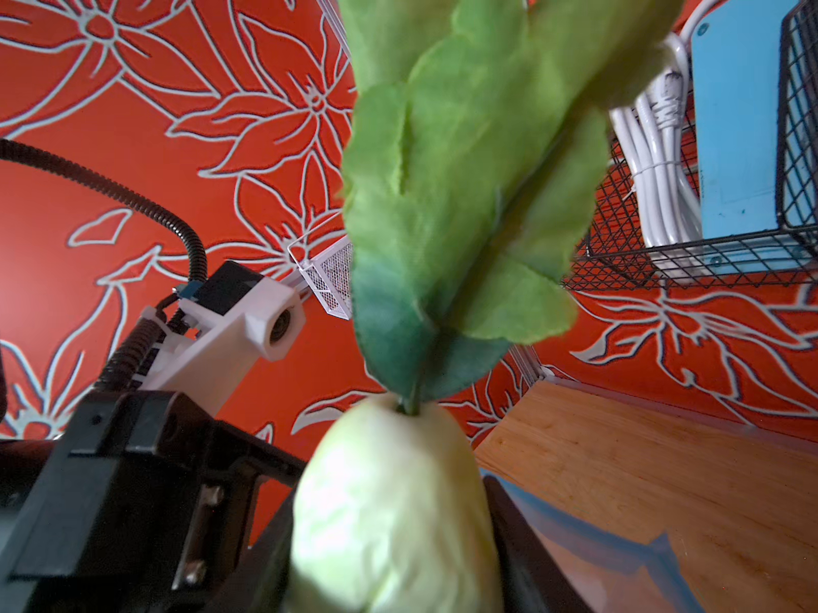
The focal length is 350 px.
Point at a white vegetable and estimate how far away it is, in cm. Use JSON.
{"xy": [394, 541], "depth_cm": 5.8}
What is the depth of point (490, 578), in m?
0.066
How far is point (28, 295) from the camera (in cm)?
45.3
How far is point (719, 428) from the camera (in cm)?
43.5
